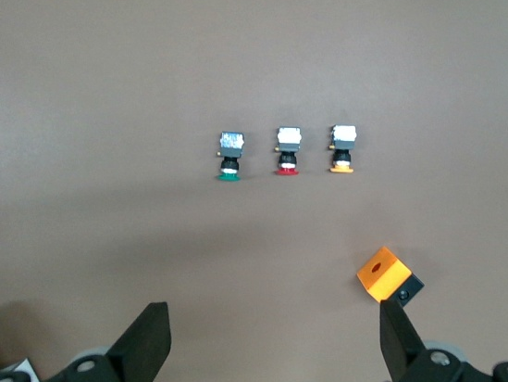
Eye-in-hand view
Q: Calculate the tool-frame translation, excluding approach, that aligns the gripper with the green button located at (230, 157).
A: 0.094 m left; 0.043 m up.
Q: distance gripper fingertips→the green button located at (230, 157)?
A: Roughly 0.436 m.
